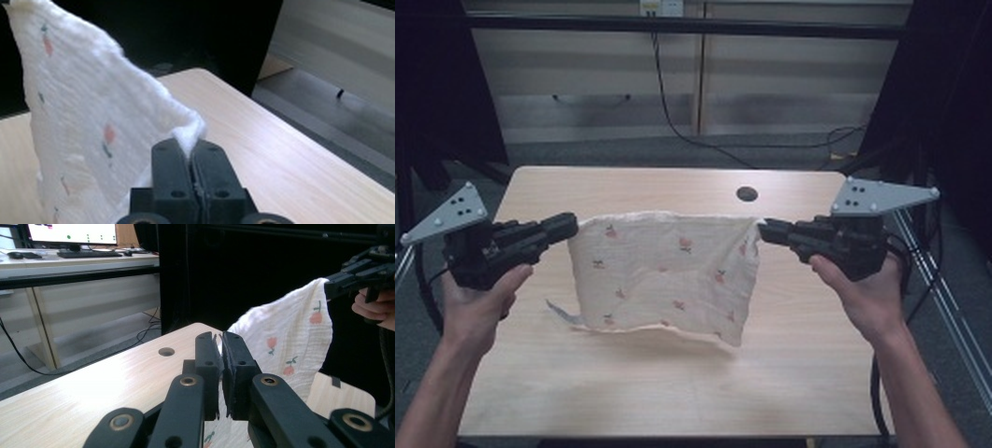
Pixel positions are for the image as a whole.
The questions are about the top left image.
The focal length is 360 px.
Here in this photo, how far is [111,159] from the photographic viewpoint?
0.613 ft

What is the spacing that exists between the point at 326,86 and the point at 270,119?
1.626 m

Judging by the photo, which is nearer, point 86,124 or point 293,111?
point 86,124

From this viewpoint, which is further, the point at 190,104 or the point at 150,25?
the point at 150,25

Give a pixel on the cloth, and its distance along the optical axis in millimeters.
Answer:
(84, 122), 200 millimeters

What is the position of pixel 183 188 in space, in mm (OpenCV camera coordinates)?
(-3, 18, 82)

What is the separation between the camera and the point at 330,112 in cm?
192.9

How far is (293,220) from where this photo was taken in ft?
1.530

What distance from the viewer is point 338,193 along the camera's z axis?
20.41 inches

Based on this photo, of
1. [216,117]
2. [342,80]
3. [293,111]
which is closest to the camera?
[216,117]

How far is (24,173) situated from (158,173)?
0.463m

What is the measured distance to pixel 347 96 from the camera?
208.9 centimetres

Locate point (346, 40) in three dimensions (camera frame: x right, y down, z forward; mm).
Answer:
(590, -282, 1555)

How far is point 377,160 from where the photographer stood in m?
1.632

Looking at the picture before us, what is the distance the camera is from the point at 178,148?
106 millimetres

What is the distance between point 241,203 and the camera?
0.258 ft

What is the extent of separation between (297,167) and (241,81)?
1.028m

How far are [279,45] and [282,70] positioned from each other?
0.476 metres
